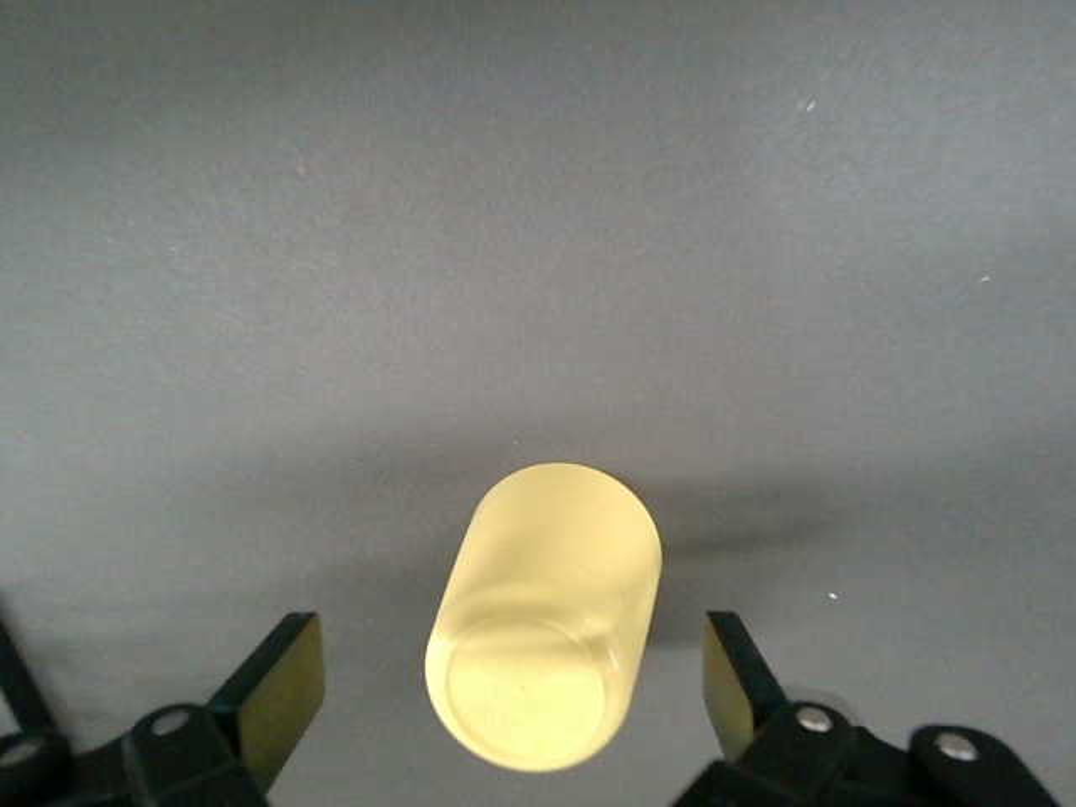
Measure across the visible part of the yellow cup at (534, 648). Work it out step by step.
Physical span ≈ 10.2 cm
Endpoints: (504, 765), (583, 465)
Apparent span = √((583 − 504)² + (765 − 465)²) = 310 px
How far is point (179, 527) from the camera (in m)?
0.270
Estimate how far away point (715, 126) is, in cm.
21.4
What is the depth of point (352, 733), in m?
0.281
